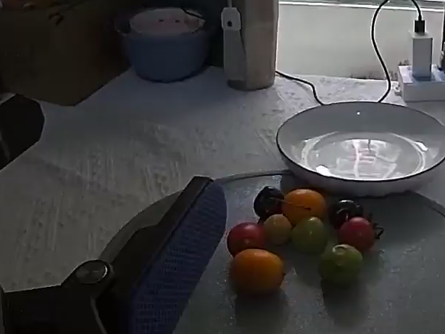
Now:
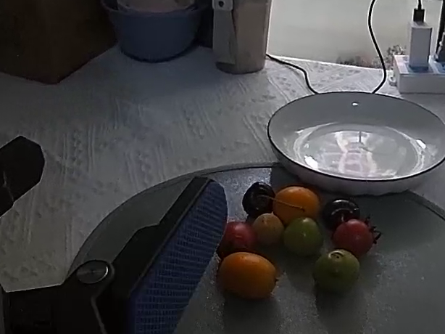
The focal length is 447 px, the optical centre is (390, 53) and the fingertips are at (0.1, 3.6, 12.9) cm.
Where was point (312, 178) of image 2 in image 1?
[319, 181]
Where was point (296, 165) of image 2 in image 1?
[303, 170]
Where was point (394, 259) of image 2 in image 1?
[396, 254]
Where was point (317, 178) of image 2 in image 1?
[323, 182]
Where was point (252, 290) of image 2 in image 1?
[262, 285]
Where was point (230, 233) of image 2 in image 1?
[240, 233]
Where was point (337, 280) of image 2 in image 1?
[340, 273]
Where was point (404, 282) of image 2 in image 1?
[405, 275]
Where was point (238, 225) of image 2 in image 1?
[248, 225]
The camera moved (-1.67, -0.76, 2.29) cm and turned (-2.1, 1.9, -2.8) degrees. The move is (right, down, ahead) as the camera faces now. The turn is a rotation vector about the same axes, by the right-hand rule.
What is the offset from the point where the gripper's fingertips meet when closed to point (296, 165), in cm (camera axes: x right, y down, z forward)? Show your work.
Match in image 1: (303, 170)
Lens distortion: small
Without the rotation = (303, 170) rotated by (2.1, -1.9, 2.8) degrees = (283, 149)
Shift in y = 149 - 165 = -16 px
Pixels from centre = 149 - 53 = 96 px
Depth = (focal length * move down - pixels from centre * move ahead) / shift = (447 * (-0.76) - 96 * 2.29) / (-16) = (-339.72 - 219.84) / (-16) = -559.56 / (-16) = 35.0 cm
Right of the camera ~ -7.7 cm
Down from the camera ~ 9.1 cm
From the fingertips = (right, down, depth) - fingertips = (-7.7, 9.1, 35.0) - (0.1, 3.6, 12.9) = (-7.8, 5.5, 22.1) cm
Between the fingers? no
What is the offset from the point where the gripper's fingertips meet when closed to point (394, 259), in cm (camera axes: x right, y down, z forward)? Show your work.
Match in image 1: (396, 254)
Lens distortion: large, but it has little effect on this depth
Without the rotation = (396, 254) rotated by (2.1, -1.9, 2.8) degrees = (372, 234)
Shift in y = 234 - 259 = -25 px
Pixels from centre = 234 - 53 = 181 px
Depth = (focal length * move down - pixels from centre * move ahead) / shift = (447 * (-0.76) - 181 * 2.29) / (-25) = (-339.72 - 414.49) / (-25) = -754.21 / (-25) = 30.2 cm
Right of the camera ~ 0.3 cm
Down from the camera ~ 15.0 cm
From the fingertips = (right, down, depth) - fingertips = (0.3, 15.0, 30.2) - (0.1, 3.6, 12.9) = (0.2, 11.4, 17.3) cm
Between the fingers? no
